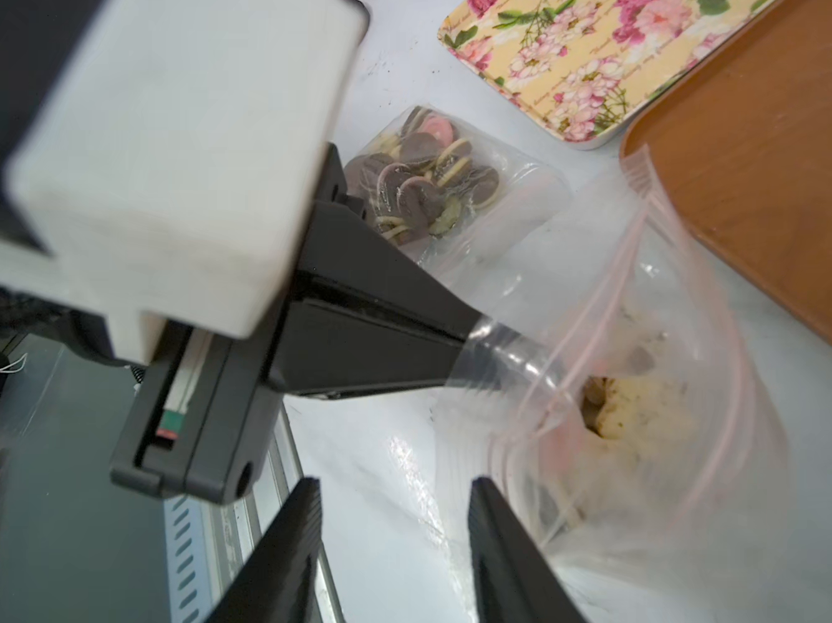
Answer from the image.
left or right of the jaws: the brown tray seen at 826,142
Right.
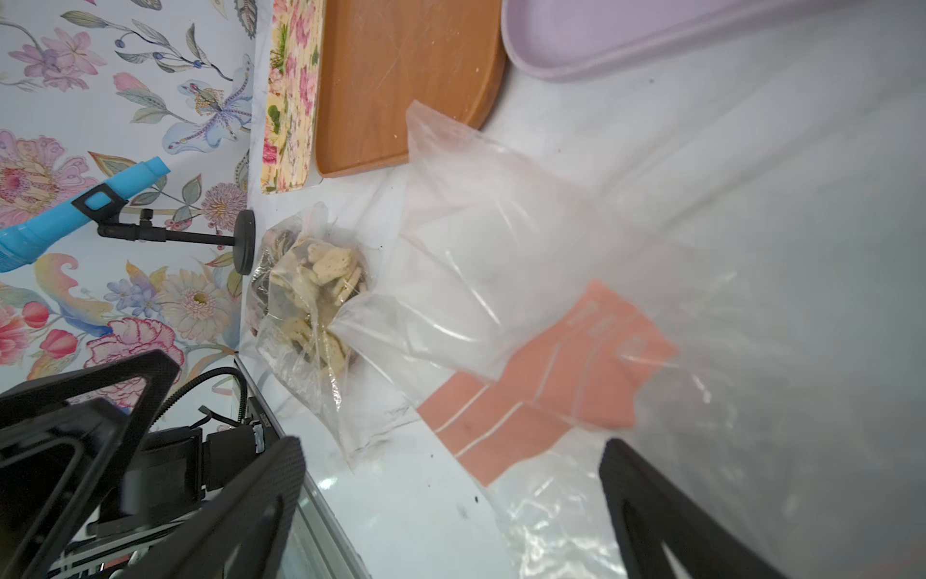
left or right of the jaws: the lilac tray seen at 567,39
Right.
